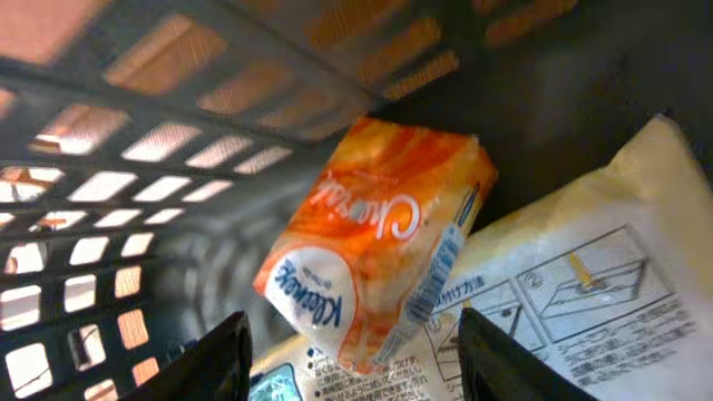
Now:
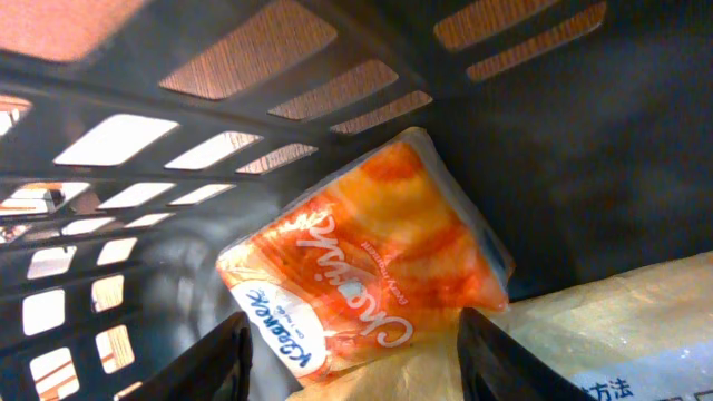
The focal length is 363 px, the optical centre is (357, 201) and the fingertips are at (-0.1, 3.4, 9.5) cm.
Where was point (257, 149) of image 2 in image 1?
[249, 151]
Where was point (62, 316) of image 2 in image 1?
[93, 300]
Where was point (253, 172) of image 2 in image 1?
[245, 172]
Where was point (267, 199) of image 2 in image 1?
[256, 196]
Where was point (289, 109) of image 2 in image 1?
[270, 119]
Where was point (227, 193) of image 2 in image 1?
[225, 192]
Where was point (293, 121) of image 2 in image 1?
[273, 132]
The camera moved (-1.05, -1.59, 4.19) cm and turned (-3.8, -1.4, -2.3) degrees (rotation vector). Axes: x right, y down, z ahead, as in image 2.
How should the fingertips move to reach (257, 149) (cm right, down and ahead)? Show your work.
Match in image 1: (249, 151)
Lens distortion: small
Corrected for the turn = (249, 151) rotated by (3.8, 1.4, 2.3) degrees = (260, 122)
Disparity in y = 122 − 149 = -27 px
Pixels from centre = 122 − 201 = -79 px
Depth = (focal length × move down − pixels from centre × move ahead) / disparity = (363 × (-1.59) − (-79) × 4.19) / (-27) = (-577.17 − (-331.01)) / (-27) = -246.16 / (-27) = 9.1 cm
Right of the camera = (x − centre x) × depth / focal length = (257 − 357) × 9.1 / 363 = -2.5 cm
Down from the camera = (y − centre y) × depth / focal length = (149 − 201) × 9.1 / 363 = -1.3 cm
From the fingertips = (right, down, depth) − fingertips = (-2.5, -1.3, 9.1) − (-0.1, 3.4, 9.5) = (-2.4, -4.7, -0.4) cm
Between the fingers? no
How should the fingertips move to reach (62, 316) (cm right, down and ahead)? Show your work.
Match in image 1: (93, 300)
Lens distortion: small
Corrected for the turn = (93, 300) rotated by (3.8, 1.4, 2.3) degrees = (107, 263)
Disparity in y = 263 − 316 = -53 px
Pixels from centre = 263 − 201 = 62 px
Depth = (focal length × move down − pixels from centre × move ahead) / disparity = (363 × (-1.59) − 62 × 4.19) / (-53) = (-577.17 − 259.78) / (-53) = -836.95 / (-53) = 15.8 cm
Right of the camera ≈ -13.0 cm
Down from the camera ≈ 5.1 cm
From the fingertips = (right, down, depth) − fingertips = (-13.0, 5.1, 15.8) − (-0.1, 3.4, 9.5) = (-12.9, 1.7, 6.3) cm
Between the fingers? no
